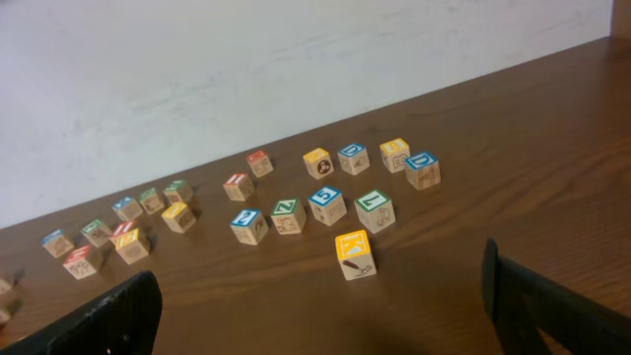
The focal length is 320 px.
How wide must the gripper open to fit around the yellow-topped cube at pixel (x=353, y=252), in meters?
Around 0.029 meters.

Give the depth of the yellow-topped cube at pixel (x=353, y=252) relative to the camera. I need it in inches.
Around 11.3 inches.

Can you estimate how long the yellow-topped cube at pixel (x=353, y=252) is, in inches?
Around 1.7 inches.

